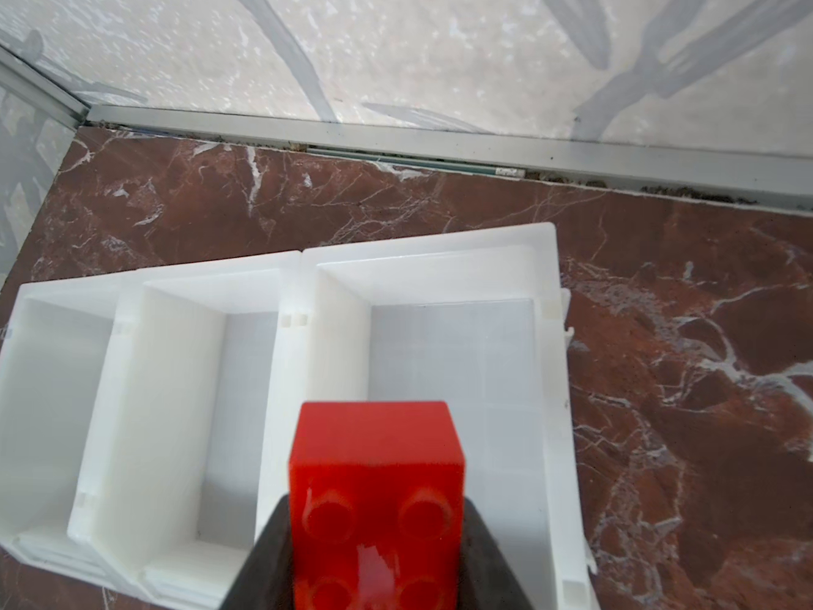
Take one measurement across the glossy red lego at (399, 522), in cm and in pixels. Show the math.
Actual size: about 3.0 cm
Opposite edges: (291, 522), (462, 522)
Size in the image = 462 - 291 = 171 px
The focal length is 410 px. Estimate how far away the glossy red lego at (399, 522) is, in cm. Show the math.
Distance = focal length * actual size / size in the image = 410 * 3.0 / 171 = 7.2 cm
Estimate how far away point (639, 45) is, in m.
0.204
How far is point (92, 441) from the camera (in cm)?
23.5
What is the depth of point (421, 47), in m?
0.254
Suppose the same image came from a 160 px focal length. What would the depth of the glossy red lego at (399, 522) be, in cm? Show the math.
Distance = focal length * actual size / size in the image = 160 * 3.0 / 171 = 2.8 cm
